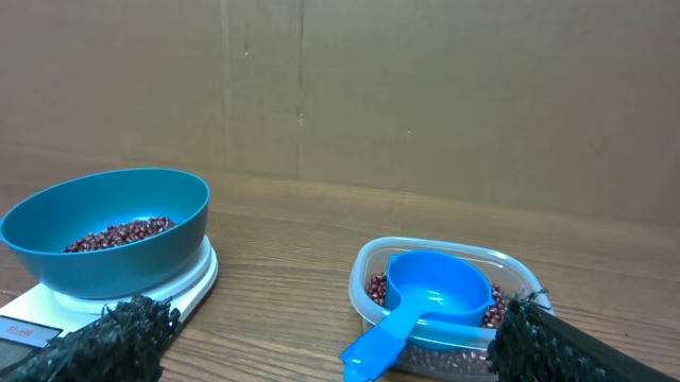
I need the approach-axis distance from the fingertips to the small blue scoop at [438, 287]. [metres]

approx. 0.189 metres

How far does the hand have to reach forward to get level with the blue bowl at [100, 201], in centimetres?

approx. 26.6 centimetres

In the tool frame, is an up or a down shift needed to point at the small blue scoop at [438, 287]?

down

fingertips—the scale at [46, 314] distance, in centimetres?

approx. 33.5 centimetres

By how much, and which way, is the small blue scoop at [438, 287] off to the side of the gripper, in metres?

right: 0.095 metres

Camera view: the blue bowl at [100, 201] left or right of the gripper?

left

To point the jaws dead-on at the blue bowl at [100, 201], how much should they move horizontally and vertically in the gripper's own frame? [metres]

left: 0.265 metres, down: 0.098 metres

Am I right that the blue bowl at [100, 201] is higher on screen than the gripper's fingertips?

yes

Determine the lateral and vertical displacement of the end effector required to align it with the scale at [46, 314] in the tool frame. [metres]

left: 0.256 metres, down: 0.153 metres

